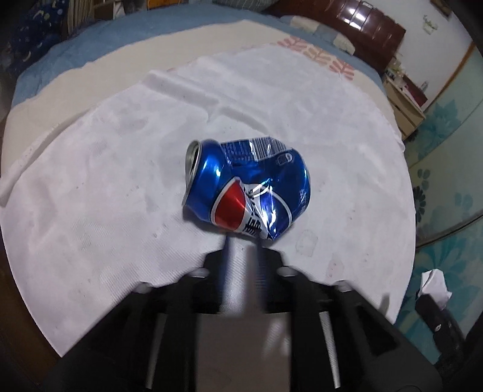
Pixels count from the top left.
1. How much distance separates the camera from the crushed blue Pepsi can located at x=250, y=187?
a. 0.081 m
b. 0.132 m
b. 0.132 m
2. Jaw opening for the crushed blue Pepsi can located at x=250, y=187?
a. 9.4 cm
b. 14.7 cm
a. 9.4 cm
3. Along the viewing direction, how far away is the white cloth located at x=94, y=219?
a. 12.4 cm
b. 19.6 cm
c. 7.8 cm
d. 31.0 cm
a. 12.4 cm
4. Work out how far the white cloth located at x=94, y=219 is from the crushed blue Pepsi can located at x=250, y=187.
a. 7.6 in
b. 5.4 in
b. 5.4 in
